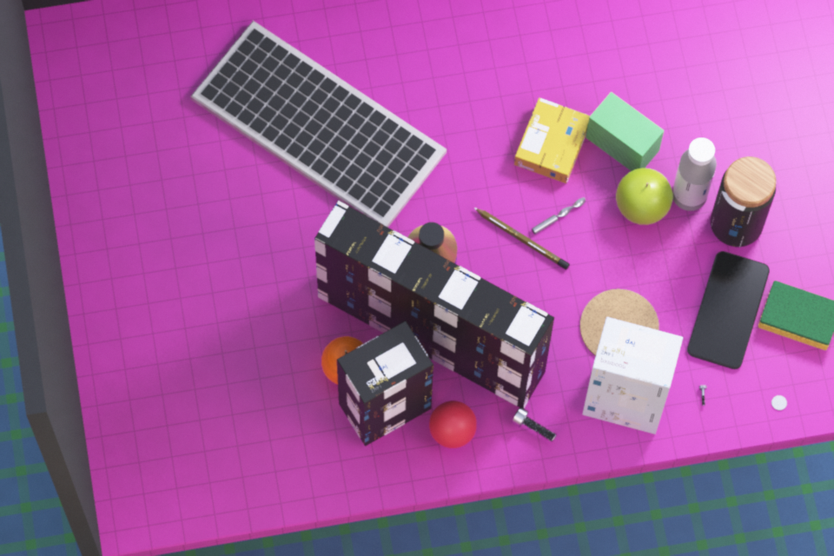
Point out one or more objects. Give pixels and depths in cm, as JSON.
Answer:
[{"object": "ball", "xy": [453, 424], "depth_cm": 327.0}]

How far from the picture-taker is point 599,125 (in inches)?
133.96

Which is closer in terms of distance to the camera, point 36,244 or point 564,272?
point 36,244

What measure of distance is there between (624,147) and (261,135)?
449mm

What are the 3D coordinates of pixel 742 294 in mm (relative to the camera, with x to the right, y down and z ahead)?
(397, 21, 3382)

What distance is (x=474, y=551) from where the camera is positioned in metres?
4.244

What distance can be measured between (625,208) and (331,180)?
1.192 feet

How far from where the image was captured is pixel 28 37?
11.481ft

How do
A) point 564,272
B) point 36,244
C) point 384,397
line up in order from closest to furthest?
point 36,244 < point 384,397 < point 564,272

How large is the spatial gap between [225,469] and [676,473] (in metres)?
1.173

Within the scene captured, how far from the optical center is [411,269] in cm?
318.4

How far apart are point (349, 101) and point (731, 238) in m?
0.504

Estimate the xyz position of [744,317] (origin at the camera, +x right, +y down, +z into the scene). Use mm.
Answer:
(399, 48, 3372)

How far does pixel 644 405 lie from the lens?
10.629ft

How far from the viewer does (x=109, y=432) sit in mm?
3320

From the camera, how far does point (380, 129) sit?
344.8 cm

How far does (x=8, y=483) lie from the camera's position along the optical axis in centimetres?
427.4

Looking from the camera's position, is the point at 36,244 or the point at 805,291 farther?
the point at 805,291
